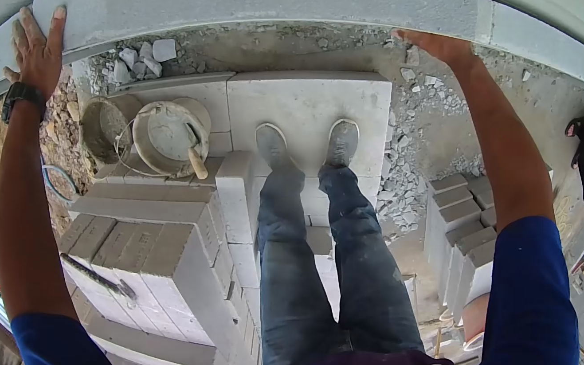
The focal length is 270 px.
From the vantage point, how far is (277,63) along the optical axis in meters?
1.056

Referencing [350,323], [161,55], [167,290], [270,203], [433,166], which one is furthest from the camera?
[433,166]

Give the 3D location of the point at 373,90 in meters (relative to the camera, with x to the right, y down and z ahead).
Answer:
(0.287, -0.323, 0.893)

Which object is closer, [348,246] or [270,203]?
[348,246]

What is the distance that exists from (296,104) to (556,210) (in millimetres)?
2246

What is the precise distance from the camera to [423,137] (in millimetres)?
1169

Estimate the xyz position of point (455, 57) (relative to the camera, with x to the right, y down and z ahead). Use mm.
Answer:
(250, -188, 331)

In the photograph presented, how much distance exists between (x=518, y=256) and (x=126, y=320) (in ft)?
3.640

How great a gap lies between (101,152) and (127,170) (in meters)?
0.153

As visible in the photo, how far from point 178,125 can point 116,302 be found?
0.654 m

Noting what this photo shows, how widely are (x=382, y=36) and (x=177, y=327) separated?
51.86 inches

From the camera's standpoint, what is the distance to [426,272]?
69.34 inches

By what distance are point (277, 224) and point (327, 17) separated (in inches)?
23.38

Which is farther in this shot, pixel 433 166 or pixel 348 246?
pixel 433 166

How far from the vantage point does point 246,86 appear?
2.980ft

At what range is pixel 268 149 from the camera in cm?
97.8

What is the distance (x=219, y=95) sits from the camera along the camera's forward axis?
0.933 meters

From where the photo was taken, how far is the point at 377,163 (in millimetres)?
1058

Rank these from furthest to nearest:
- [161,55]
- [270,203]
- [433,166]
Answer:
[433,166]
[161,55]
[270,203]

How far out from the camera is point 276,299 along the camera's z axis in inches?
22.95

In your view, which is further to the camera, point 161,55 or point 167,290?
point 161,55

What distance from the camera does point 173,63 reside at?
1044 mm

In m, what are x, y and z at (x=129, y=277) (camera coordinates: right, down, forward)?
(-0.435, 0.263, 0.604)
